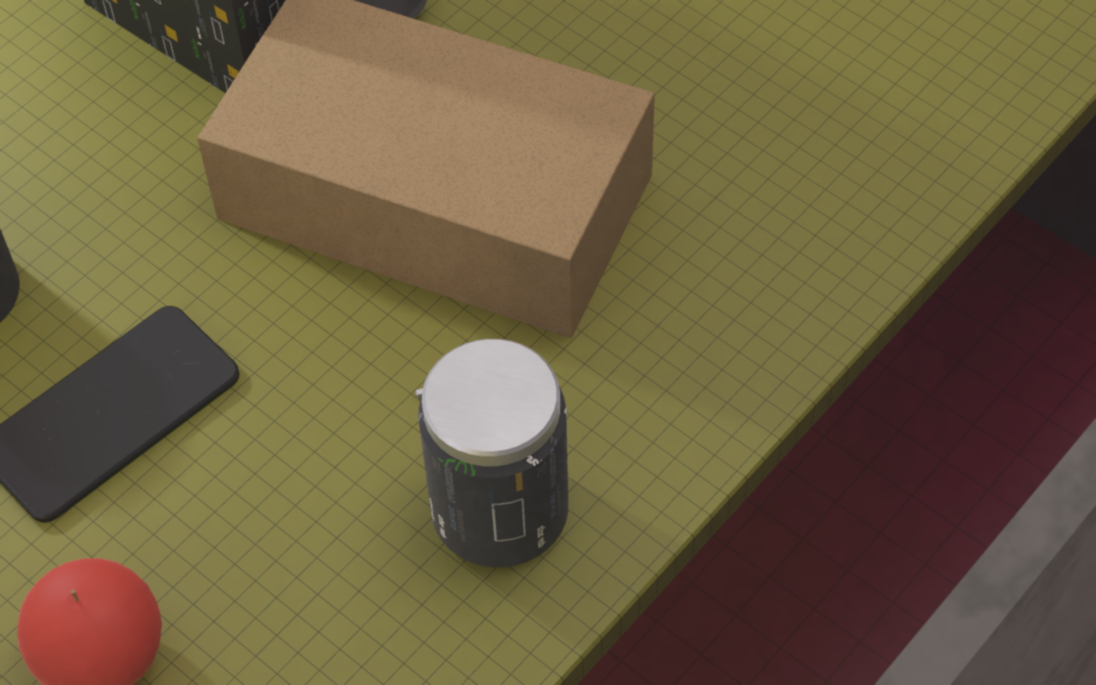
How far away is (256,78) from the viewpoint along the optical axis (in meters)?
1.387

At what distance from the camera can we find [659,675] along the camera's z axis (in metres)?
1.958

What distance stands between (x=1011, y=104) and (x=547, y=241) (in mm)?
373

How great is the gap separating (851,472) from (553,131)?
81.2 cm

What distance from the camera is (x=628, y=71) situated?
4.915ft

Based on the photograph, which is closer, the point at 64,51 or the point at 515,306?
the point at 515,306

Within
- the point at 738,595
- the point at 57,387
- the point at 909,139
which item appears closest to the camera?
the point at 57,387

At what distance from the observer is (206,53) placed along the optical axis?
1468 mm

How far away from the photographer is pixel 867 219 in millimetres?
1424

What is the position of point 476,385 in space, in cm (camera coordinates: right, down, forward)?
(-4.0, 2.4, 120.0)

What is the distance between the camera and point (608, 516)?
51.37 inches

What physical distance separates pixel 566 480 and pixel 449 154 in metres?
0.230

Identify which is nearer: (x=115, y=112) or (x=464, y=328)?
(x=464, y=328)

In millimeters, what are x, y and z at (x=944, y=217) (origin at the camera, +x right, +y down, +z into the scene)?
(263, -83, 1423)

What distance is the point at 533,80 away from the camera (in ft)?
4.531

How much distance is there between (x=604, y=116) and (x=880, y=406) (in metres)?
0.829

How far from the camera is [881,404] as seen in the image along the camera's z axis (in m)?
2.112

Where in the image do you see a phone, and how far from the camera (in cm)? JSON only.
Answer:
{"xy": [110, 412], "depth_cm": 134.3}
